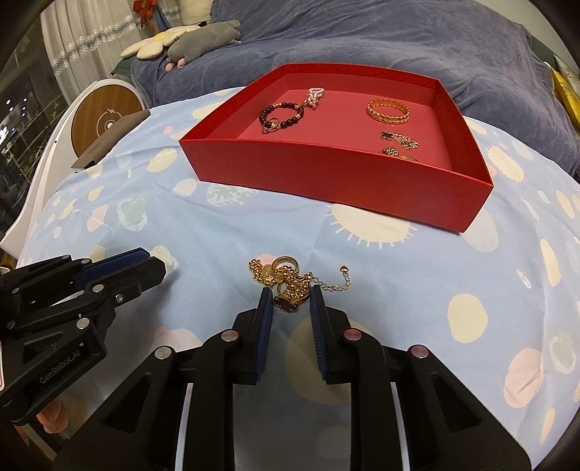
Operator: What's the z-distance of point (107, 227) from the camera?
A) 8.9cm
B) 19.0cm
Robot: B) 19.0cm
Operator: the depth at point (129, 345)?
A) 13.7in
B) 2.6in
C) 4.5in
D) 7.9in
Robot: C) 4.5in
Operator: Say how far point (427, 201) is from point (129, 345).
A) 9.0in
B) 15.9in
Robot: A) 9.0in
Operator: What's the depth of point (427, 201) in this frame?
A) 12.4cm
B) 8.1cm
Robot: A) 12.4cm
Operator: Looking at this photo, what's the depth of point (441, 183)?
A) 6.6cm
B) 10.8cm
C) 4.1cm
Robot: B) 10.8cm
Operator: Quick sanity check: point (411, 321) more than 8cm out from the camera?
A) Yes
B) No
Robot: A) Yes
